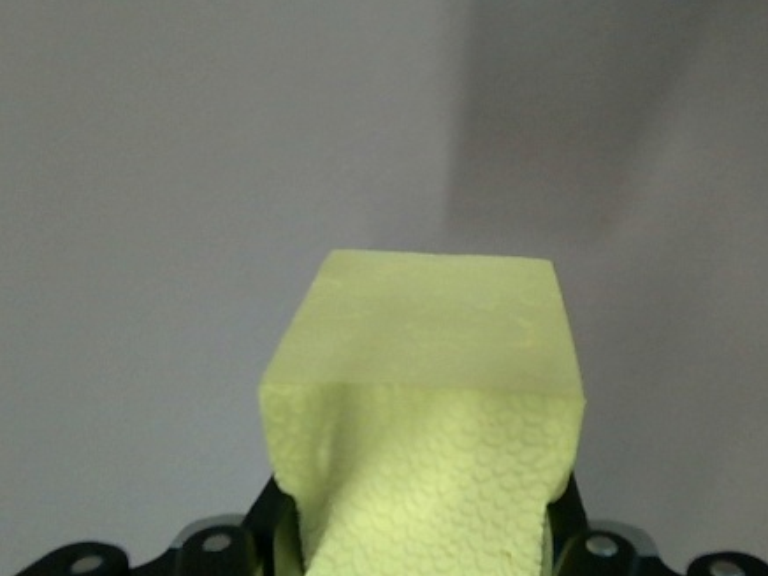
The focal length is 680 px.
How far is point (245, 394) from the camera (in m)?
0.300
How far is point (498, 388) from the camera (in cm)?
12.8
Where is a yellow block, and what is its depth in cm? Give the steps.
Pixel: (422, 401)
Endpoints: (265, 431), (576, 447)
Size in pixels = sqrt((576 - 265)**2 + (447 - 431)**2) = 311 px
Physical size ~ 6.0 cm
Depth = focal length * physical size / size in pixels = 680 * 6.0 / 311 = 13.1 cm
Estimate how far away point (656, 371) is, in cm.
28.5
